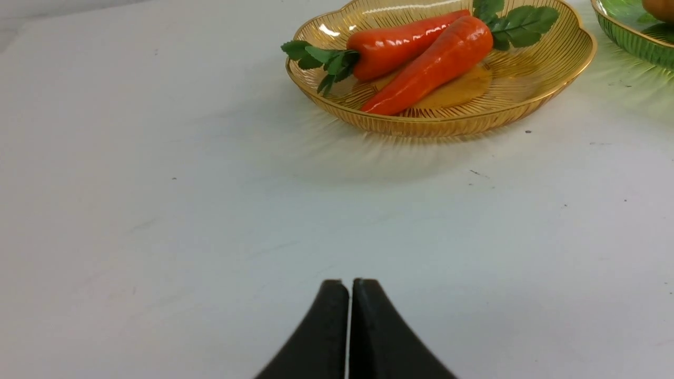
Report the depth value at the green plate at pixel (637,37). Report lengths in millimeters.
The depth is 366 millimeters.
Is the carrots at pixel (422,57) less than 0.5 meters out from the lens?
yes
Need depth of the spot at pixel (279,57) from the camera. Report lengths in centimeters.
The camera is 51.4 centimeters from the spot at pixel (279,57).
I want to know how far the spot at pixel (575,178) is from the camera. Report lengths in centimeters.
Close to 32.6 centimeters.
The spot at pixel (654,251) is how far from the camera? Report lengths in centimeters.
About 27.5 centimeters from the camera.
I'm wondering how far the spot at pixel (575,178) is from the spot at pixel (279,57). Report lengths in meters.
Best guess: 0.324 meters.
